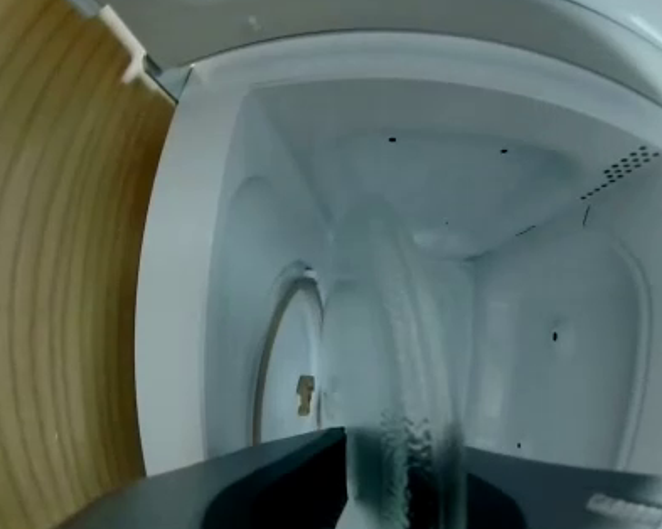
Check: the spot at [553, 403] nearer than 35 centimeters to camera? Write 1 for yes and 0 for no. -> 1
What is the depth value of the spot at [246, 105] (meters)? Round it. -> ~0.08 meters
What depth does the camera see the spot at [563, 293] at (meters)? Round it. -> ~0.15 meters
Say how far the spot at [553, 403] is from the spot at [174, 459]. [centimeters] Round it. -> ~25 centimeters
